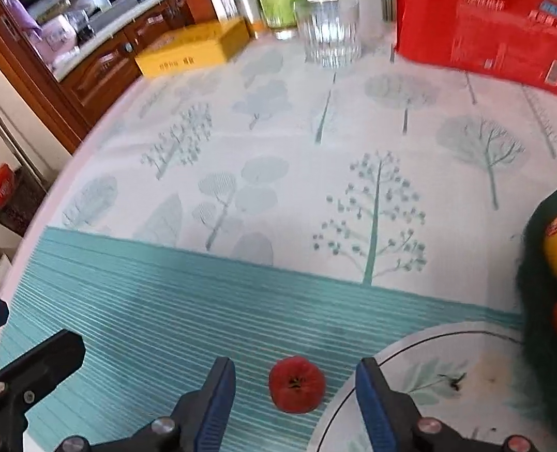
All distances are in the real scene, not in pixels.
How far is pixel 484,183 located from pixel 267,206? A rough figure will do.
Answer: 190 mm.
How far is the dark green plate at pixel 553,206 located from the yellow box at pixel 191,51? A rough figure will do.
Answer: 514 mm.
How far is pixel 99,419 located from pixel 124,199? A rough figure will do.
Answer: 226 mm.
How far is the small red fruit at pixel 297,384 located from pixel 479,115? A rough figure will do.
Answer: 321 mm.
